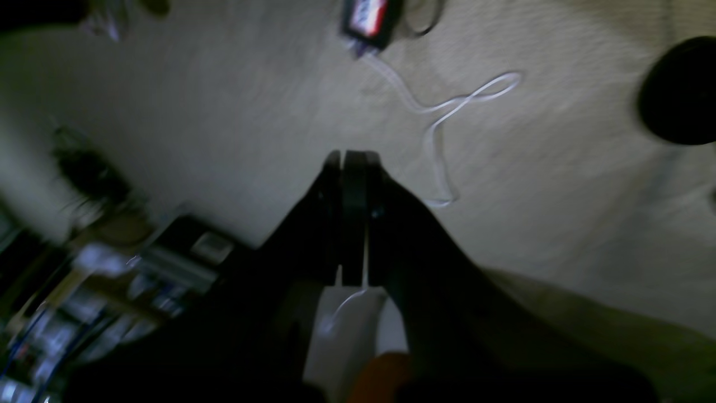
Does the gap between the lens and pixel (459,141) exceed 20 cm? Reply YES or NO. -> YES.
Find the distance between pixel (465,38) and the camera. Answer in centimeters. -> Roughly 22.2 cm.
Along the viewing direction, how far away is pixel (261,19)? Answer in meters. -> Depth: 0.265 m.
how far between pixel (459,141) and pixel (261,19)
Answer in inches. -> roughly 8.0 in
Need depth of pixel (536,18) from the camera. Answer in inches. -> The depth is 7.9 in.
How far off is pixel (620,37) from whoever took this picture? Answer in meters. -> 0.193 m or so.
